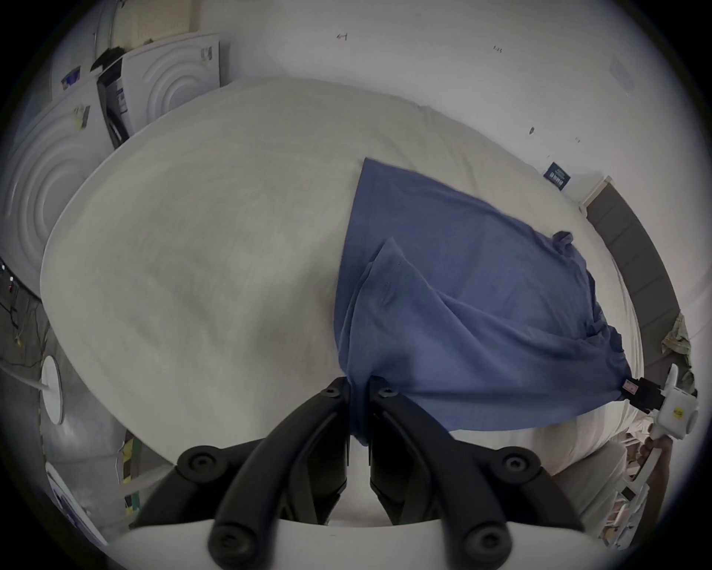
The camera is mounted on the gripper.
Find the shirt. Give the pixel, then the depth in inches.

(461, 307), 7.7 inches

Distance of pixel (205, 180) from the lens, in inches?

From where the picture was taken, pixel (205, 180) is about 8.4 inches away.

